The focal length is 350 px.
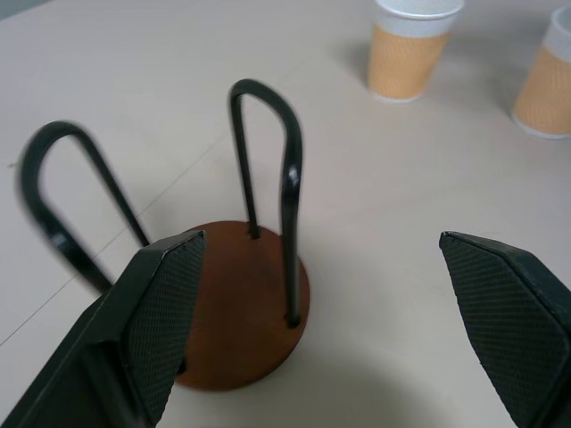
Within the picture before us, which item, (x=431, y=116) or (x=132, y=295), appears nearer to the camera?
(x=132, y=295)

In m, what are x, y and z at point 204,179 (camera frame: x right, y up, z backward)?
(-0.065, 0.029, -0.285)

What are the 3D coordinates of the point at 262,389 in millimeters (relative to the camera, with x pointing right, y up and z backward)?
(-12, -93, -186)

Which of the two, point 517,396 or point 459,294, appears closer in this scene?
point 517,396

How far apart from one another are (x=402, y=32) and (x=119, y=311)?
29.8cm

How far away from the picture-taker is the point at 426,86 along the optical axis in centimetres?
34.9

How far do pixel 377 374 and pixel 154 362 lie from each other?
0.149 metres

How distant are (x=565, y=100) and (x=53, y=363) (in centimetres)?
35.1

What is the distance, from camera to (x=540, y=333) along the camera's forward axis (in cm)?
6.4

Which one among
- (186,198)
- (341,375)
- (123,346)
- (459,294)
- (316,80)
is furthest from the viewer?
(316,80)

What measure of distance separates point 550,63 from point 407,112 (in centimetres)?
11.0

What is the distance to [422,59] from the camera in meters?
0.297

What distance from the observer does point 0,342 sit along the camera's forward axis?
0.216 meters

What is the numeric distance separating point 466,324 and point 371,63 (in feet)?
0.941

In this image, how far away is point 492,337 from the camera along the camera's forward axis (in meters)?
0.078

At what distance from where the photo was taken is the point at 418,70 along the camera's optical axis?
30.7 centimetres

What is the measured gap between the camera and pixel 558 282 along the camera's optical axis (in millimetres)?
69

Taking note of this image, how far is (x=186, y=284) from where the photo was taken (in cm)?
8.8

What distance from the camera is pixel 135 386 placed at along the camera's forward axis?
0.063m

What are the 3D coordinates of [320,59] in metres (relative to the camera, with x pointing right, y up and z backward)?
(0.039, 0.172, -0.385)

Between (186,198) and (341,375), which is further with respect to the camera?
(186,198)

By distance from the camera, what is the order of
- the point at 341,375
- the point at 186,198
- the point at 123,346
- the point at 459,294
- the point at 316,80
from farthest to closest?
the point at 316,80 → the point at 186,198 → the point at 341,375 → the point at 459,294 → the point at 123,346
